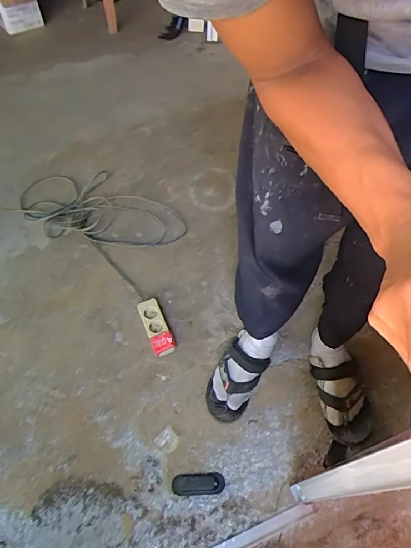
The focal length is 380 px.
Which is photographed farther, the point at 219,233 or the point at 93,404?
the point at 219,233

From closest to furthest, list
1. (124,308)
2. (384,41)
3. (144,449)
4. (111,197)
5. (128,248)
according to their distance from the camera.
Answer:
(384,41), (144,449), (124,308), (128,248), (111,197)

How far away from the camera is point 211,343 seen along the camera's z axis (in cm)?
103.1

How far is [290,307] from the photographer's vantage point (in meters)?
0.82

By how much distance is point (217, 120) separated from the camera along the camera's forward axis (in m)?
1.61

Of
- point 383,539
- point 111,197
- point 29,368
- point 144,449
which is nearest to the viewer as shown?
point 383,539

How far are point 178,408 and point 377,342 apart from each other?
532 millimetres

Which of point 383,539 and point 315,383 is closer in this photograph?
point 383,539

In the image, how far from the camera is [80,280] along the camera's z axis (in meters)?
1.14

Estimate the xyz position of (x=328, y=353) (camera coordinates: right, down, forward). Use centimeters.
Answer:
(29.8, 19.3, 91.0)

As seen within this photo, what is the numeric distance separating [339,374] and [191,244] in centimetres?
59.3

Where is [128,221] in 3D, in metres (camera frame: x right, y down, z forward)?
(-0.270, -0.184, 1.317)

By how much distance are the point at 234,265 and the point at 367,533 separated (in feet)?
2.36

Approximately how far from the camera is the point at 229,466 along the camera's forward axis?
2.767 feet

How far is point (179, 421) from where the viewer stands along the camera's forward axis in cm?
90.8

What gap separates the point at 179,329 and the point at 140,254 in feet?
1.00

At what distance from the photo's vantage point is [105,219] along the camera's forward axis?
4.288 feet

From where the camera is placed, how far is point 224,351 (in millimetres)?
1017

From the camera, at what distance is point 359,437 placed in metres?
0.83

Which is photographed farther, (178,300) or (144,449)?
(178,300)

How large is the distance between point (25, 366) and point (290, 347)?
2.297ft

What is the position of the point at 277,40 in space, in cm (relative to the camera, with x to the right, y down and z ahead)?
(6.2, -20.1, 32.2)

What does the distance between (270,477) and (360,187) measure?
72.6 cm
